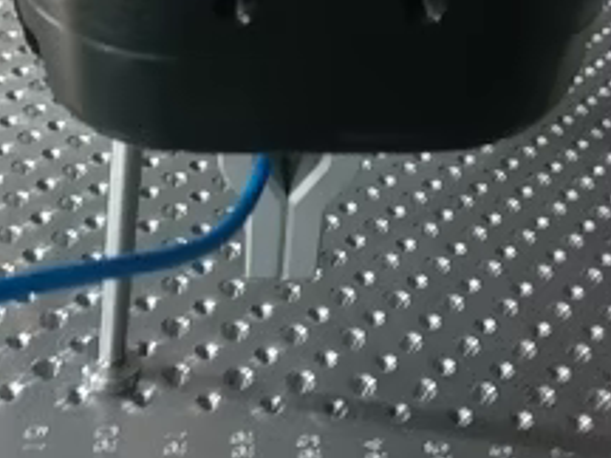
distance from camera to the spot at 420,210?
about 355 mm
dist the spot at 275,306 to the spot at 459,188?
about 115 mm
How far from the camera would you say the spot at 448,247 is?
about 343 mm
